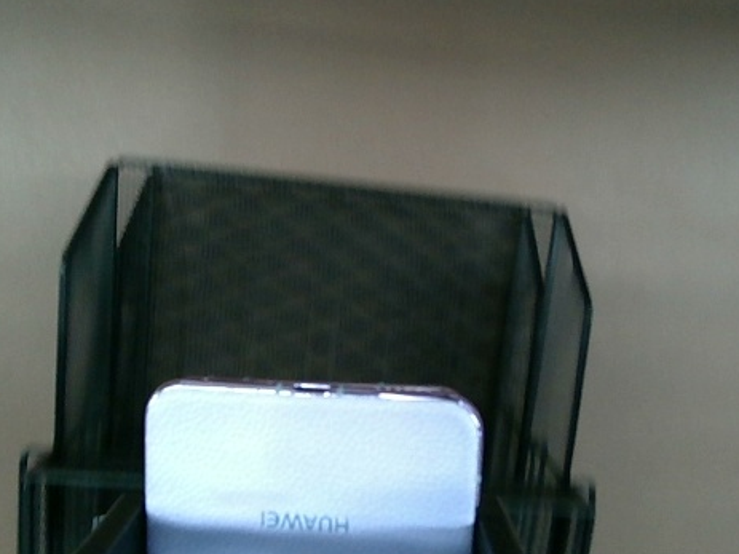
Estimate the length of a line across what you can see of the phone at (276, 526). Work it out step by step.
True size ≈ 7.2 cm
Endpoints: (150, 525), (474, 528)
Size in the image = √((474 − 150)² + (528 − 525)²) = 324 px
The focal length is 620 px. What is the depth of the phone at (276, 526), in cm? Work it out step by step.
Depth = focal length × true size / size in the image = 620 × 7.2 / 324 = 13.8 cm
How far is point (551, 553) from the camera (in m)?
0.30
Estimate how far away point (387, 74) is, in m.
0.39
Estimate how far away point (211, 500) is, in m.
0.14
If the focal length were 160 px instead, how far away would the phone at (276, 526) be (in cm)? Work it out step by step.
Depth = focal length × true size / size in the image = 160 × 7.2 / 324 = 3.6 cm
